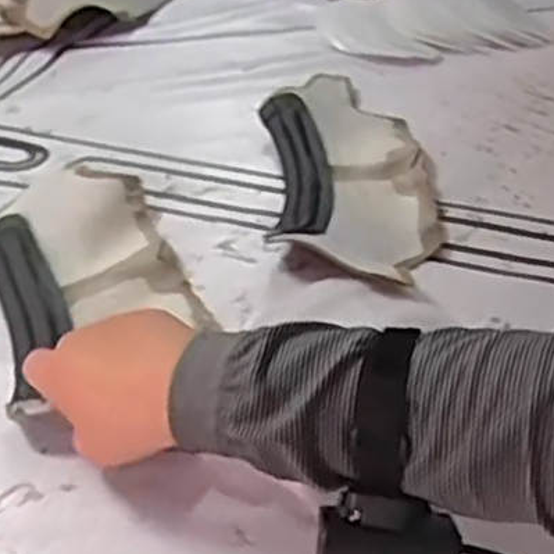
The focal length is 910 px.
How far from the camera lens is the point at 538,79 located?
0.950 metres

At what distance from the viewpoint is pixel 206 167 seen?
85.8cm

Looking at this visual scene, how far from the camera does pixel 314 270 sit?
2.356 feet

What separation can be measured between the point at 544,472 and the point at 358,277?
0.820 ft

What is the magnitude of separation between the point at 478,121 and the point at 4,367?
50.7 centimetres

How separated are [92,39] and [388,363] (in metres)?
0.791

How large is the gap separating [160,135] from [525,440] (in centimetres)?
60.0

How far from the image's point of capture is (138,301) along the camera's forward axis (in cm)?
69.2

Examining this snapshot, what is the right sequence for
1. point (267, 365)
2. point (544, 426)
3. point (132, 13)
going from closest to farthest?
point (544, 426)
point (267, 365)
point (132, 13)

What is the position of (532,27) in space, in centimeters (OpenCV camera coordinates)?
(31.0, -30.3, 105.8)

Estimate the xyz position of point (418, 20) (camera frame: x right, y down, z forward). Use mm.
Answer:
(170, -310, 1058)

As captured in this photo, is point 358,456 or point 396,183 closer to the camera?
point 358,456

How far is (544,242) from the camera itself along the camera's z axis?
2.366 feet

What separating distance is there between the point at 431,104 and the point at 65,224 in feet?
1.307

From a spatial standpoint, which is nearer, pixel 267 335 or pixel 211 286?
pixel 267 335

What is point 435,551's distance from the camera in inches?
18.00

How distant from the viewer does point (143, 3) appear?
1.200 m

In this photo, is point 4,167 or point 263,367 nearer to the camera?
point 263,367

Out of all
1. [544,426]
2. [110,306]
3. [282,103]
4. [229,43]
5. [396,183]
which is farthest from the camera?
[229,43]

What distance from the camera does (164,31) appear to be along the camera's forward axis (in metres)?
1.131

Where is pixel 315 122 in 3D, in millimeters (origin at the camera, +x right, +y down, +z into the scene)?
(37, -149, 860)

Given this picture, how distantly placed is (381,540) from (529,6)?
2.862 ft

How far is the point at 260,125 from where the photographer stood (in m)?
0.890
